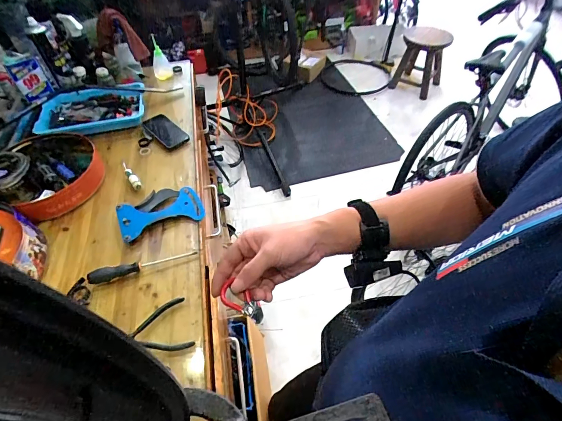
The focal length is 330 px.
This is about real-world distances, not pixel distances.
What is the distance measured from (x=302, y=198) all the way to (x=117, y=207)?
1382 mm

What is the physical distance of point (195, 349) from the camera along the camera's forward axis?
2.029 ft

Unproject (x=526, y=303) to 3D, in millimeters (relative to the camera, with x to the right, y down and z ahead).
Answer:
(129, 49, 175)

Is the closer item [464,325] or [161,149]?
[464,325]

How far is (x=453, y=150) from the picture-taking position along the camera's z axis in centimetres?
170.6

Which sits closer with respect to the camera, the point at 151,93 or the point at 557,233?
the point at 557,233

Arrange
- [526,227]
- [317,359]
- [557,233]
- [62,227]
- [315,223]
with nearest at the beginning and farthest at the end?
[557,233]
[526,227]
[315,223]
[62,227]
[317,359]

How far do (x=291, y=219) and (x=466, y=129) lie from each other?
1070mm

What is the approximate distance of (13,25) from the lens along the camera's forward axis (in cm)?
109.2

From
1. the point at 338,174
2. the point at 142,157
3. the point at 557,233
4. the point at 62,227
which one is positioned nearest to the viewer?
the point at 557,233

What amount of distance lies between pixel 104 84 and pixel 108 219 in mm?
584

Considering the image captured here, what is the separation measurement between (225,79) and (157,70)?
904mm

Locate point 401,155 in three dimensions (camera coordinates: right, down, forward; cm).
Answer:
(87.6, -39.8, 241.4)

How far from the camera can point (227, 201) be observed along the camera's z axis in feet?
5.85

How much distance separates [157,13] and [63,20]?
95.4 cm

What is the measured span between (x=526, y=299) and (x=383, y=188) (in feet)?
7.52

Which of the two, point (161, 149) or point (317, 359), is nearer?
point (161, 149)

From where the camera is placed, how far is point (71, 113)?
42.44 inches

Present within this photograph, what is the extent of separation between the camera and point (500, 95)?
1771mm

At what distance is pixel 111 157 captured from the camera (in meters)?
0.92

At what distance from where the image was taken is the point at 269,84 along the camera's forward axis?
8.653 feet

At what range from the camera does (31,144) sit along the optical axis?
0.89 meters

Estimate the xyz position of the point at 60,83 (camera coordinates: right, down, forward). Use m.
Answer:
(-0.710, -0.407, 1.069)
